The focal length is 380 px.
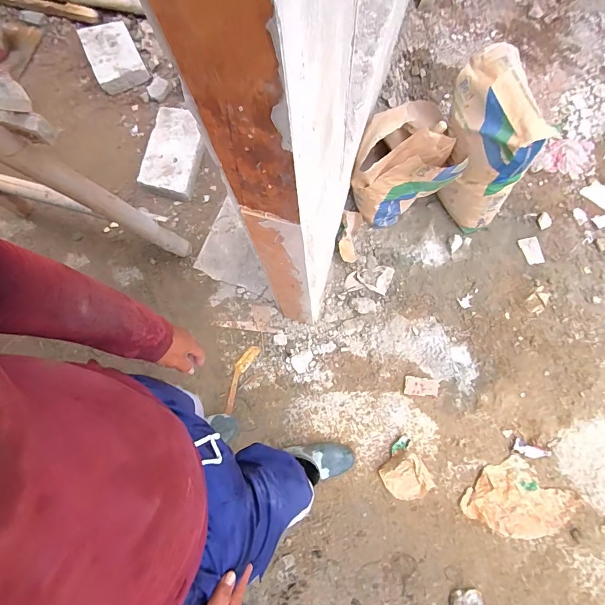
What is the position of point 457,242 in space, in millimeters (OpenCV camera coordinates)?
(600, -233, 1455)

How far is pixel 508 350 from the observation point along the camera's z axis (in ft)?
4.379

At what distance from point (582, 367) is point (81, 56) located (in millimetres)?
2395

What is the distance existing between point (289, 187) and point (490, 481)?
1219 millimetres

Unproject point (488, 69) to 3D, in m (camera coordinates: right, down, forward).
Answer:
(0.549, -0.686, 1.111)

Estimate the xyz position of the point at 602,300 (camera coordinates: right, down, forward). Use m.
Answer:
(1.152, -0.006, 1.447)

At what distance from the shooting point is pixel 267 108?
0.386 metres

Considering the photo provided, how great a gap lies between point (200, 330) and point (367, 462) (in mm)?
733

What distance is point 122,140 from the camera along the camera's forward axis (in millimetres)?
1589

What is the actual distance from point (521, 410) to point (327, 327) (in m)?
0.711

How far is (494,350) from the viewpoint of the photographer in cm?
132.9

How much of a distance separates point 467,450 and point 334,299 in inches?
26.67

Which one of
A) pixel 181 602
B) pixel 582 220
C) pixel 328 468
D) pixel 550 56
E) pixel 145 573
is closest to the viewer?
pixel 145 573

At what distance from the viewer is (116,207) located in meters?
1.045

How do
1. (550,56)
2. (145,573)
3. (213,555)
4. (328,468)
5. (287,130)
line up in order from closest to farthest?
(145,573), (287,130), (213,555), (328,468), (550,56)

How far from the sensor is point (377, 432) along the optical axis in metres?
1.256

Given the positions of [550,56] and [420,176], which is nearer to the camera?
[420,176]

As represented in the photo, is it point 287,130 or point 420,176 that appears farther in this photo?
point 420,176

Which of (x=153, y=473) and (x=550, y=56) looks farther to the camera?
(x=550, y=56)

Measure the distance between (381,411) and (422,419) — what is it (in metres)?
0.142

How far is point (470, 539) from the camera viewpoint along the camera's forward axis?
1195 millimetres

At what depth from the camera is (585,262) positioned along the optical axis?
1.482 metres

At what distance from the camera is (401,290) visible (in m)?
1.399
